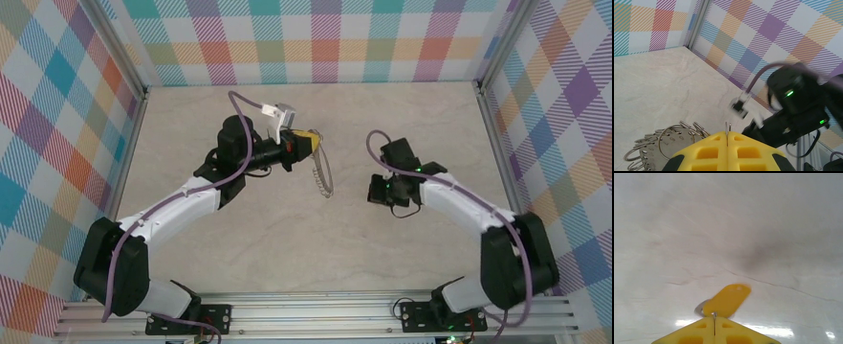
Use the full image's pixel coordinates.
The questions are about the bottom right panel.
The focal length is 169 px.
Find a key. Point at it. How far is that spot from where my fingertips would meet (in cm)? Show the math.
Where the fingertips would meet: pixel (714, 326), depth: about 9.3 cm
Key: pixel (727, 298), depth: about 16.1 cm
Ahead = object depth - fingertip depth = 16.1 - 9.3 = 6.8 cm
Right of the fingertips: about 1.4 cm
Down from the fingertips: about -0.1 cm
Straight-line distance = sqrt(ahead^2 + right^2 + down^2) = sqrt(6.8^2 + 1.4^2 + (-0.1)^2) = 6.9 cm
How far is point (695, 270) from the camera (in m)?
0.17
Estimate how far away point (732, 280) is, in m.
0.16
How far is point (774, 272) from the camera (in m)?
0.14
